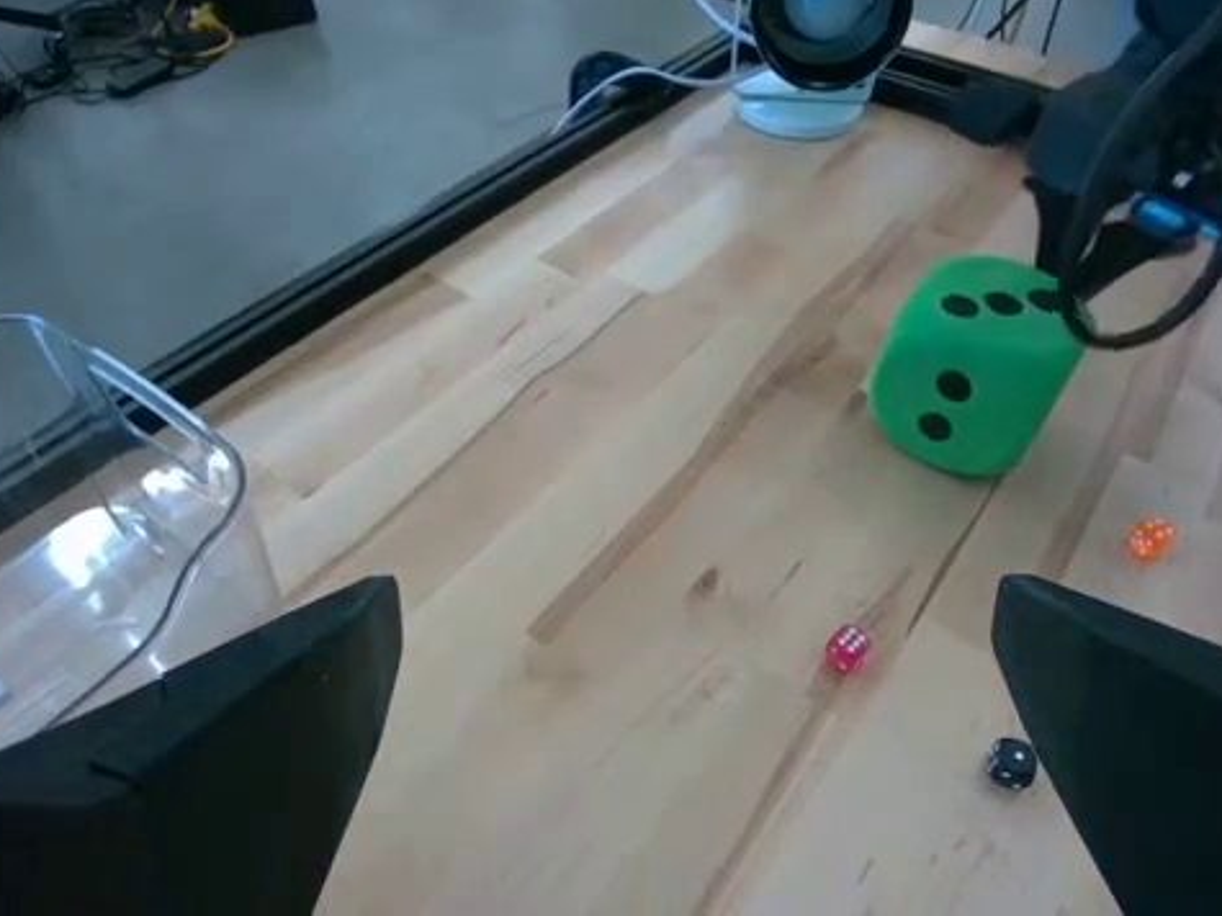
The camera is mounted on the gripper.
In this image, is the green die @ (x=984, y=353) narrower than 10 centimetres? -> yes
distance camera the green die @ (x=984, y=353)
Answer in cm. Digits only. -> 36.3
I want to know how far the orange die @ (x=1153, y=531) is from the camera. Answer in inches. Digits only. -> 14.9
